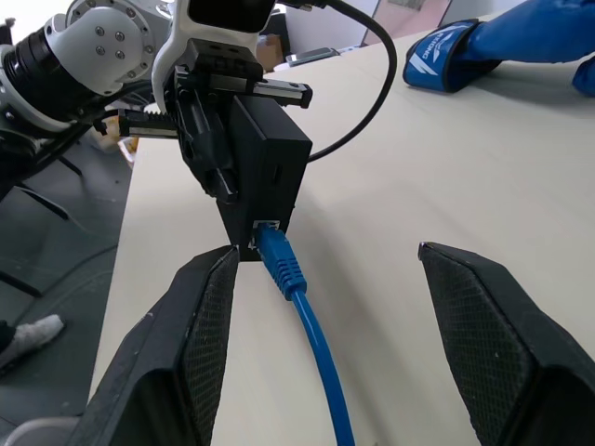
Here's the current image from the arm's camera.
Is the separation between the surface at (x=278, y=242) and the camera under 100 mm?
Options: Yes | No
No
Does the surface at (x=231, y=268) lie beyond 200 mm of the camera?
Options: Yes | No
No
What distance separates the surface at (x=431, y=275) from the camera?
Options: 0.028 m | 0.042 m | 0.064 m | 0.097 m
0.097 m
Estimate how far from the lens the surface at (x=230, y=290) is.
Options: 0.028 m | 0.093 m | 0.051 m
0.093 m
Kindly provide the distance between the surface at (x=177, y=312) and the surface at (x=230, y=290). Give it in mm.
27 mm
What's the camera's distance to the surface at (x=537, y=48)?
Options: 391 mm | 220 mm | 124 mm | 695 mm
391 mm
